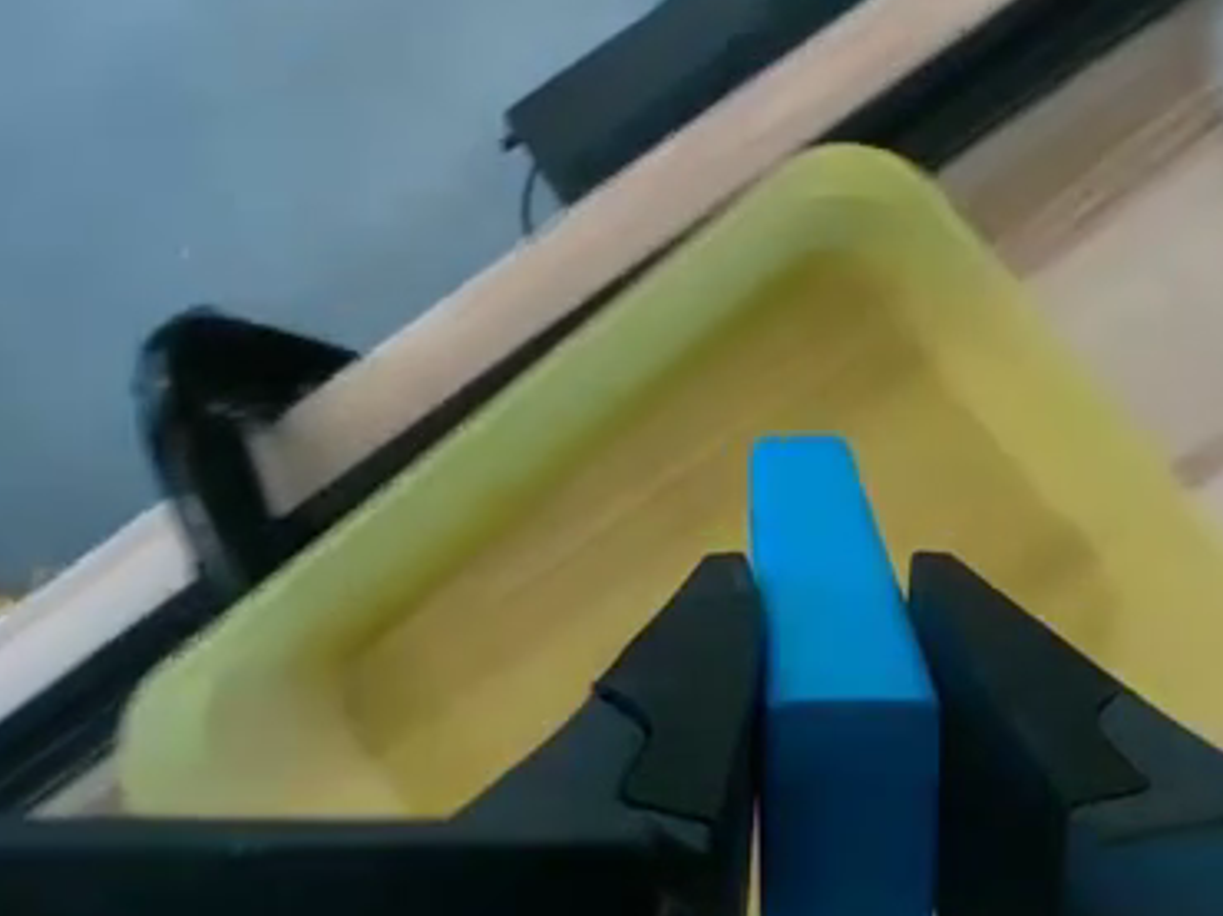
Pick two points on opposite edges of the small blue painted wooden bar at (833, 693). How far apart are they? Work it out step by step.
Actual size ≈ 1.3 cm
Edges: (763, 696), (935, 690)
Size in pixels = √((935 - 763)² + (696 - 690)²) = 172 px
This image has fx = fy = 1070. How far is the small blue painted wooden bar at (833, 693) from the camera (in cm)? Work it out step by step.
Depth = focal length × actual size / size in pixels = 1070 × 1.3 / 172 = 8.1 cm
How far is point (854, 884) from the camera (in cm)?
8.1
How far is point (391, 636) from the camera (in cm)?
26.0
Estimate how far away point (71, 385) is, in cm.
117.1
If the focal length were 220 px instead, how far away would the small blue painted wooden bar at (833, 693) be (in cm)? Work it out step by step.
Depth = focal length × actual size / size in pixels = 220 × 1.3 / 172 = 1.7 cm
